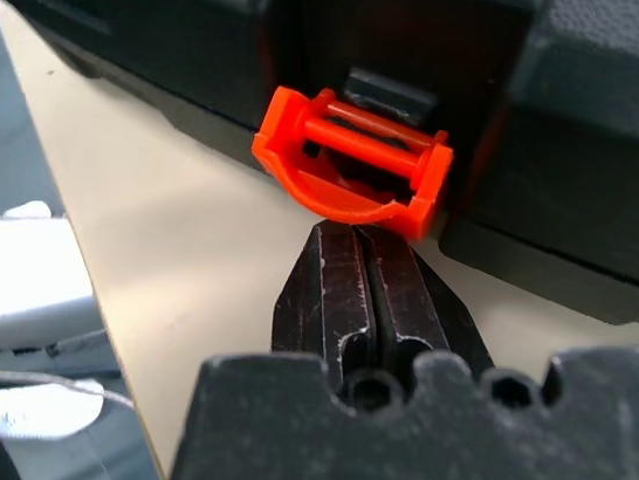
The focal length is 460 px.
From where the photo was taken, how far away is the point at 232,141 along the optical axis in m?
0.110

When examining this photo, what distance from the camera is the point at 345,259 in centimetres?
7.8

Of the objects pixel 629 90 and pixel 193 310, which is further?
pixel 193 310

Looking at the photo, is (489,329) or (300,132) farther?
(489,329)

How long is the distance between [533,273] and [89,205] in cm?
11.1

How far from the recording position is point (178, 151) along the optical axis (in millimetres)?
131

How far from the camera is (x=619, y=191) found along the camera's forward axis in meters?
0.061

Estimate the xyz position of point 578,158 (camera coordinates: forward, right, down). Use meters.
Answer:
(0.060, 0.034, -0.011)

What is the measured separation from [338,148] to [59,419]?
0.871m

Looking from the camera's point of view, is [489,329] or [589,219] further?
[489,329]

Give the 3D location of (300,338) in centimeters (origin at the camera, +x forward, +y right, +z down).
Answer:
(6.4, -0.3, 1.3)

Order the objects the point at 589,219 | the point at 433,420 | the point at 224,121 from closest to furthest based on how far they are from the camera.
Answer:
the point at 433,420, the point at 589,219, the point at 224,121

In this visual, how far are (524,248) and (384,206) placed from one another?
0.030 m

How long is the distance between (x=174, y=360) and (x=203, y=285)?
1.8 centimetres

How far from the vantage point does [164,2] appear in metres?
0.073

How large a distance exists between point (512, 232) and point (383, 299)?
0.027 metres

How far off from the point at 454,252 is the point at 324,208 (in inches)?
1.49

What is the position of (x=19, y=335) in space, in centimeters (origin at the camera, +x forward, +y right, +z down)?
(27.7, -17.8, 5.6)

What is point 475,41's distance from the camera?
0.203ft

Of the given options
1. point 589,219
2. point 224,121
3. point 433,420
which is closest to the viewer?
point 433,420

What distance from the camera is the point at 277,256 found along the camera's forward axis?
11.4 centimetres

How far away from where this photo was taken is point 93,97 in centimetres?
14.2

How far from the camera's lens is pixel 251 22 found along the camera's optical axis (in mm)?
68
